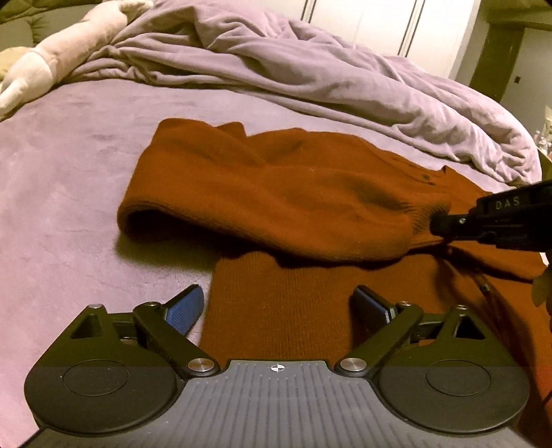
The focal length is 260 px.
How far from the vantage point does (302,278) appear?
0.510 feet

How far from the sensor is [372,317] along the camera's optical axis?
0.115 m

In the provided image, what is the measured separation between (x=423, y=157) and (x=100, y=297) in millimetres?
526

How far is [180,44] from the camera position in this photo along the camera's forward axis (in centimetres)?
46.9

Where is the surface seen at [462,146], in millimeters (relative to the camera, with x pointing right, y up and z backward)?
(443, 195, -478)

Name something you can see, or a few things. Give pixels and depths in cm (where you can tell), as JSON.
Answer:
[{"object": "rumpled duvet", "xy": [311, 69], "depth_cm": 43.7}, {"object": "sleeve", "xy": [262, 203], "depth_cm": 17.7}, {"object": "plush toy", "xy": [52, 59]}, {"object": "purple bedsheet", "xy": [69, 179], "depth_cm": 18.8}]

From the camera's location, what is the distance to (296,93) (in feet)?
1.495

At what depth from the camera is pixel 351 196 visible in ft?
0.672

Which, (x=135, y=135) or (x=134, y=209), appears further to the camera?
(x=135, y=135)

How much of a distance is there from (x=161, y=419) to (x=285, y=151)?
10.93 inches

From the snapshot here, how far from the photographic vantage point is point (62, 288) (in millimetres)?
117

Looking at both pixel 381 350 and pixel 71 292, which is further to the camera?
pixel 71 292

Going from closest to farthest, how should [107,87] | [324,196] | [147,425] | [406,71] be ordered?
[147,425] → [324,196] → [107,87] → [406,71]

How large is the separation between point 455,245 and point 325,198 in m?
0.135

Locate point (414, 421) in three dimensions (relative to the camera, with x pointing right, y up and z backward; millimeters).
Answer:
(29, -41, -37)

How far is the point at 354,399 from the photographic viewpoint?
48 mm

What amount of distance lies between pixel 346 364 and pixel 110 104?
47.9 centimetres

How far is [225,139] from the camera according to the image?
0.713 ft
